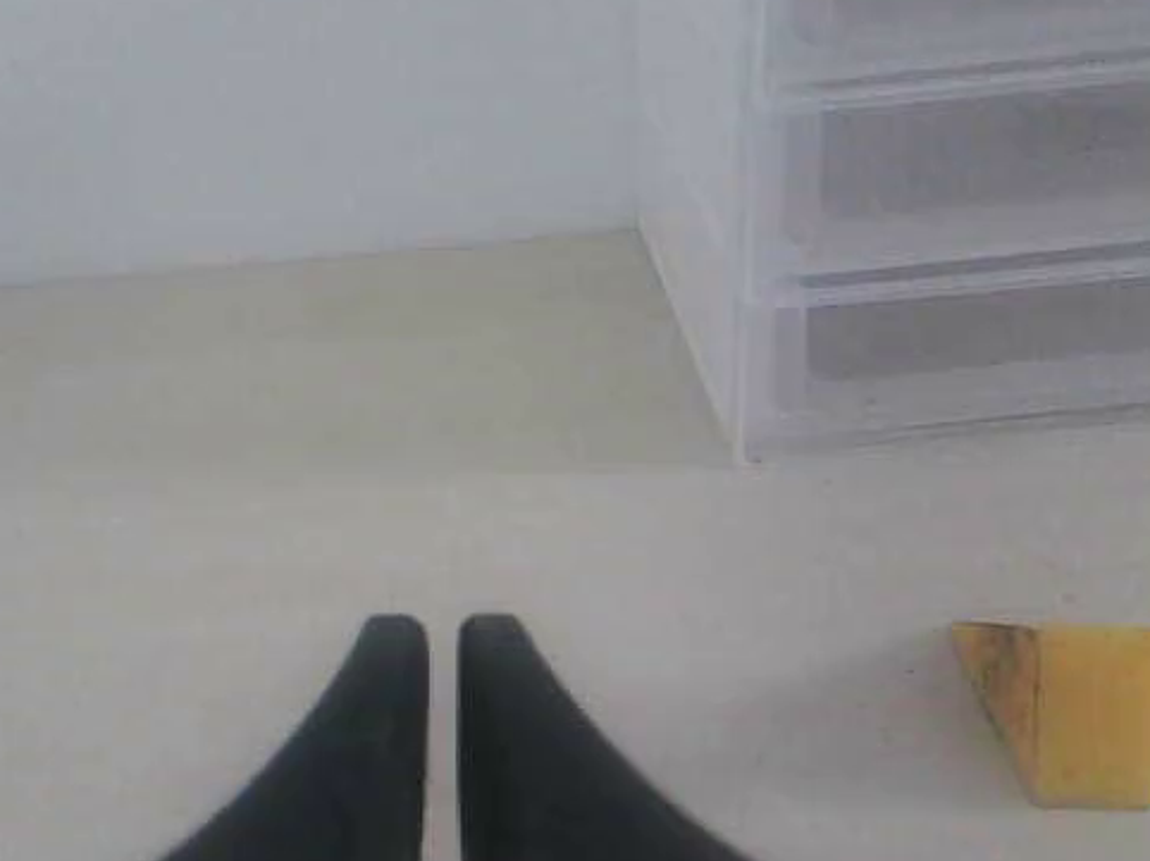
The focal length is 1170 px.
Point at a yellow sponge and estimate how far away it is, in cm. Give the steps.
Pixel: (1079, 695)
Opposite edges: (1057, 804), (1063, 625)
Size in the image = √((1063 − 1057)² + (804 − 625)²) = 179 px
Actual size ≈ 5.0 cm
Depth = focal length × actual size ÷ size in the image = 1170 × 5.0 ÷ 179 = 32.7 cm
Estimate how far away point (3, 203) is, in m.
0.67
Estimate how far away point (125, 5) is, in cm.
61.5
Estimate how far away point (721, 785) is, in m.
0.34
